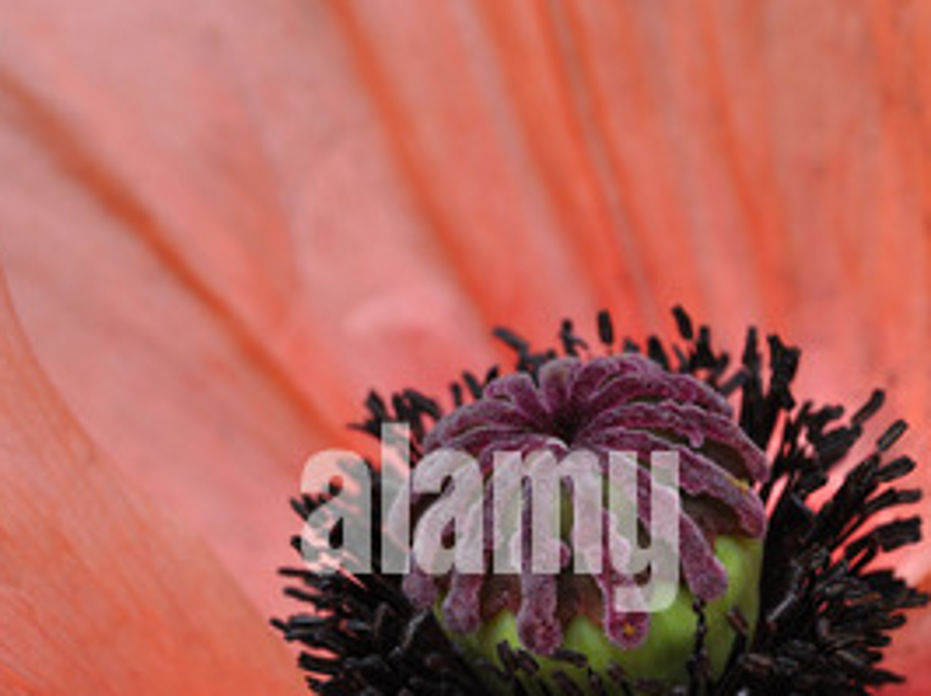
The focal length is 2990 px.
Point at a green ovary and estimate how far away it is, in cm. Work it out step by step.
Pixel: (656, 645)
Opposite edges: (498, 676), (757, 603)
Apparent span = √((757 − 498)² + (676 − 603)²) = 269 px
True span ≈ 1.4 cm
Depth = focal length × true span / apparent span = 2990 × 1.4 / 269 = 15.6 cm
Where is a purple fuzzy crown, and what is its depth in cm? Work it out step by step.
Pixel: (600, 431)
Opposite edges: (414, 603), (729, 407)
Apparent span = √((729 − 414)² + (603 − 407)²) = 371 px
True span ≈ 2.0 cm
Depth = focal length × true span / apparent span = 2990 × 2.0 / 371 = 16.1 cm
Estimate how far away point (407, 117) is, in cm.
19.9
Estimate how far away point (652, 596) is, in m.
0.16
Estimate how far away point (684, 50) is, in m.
0.19
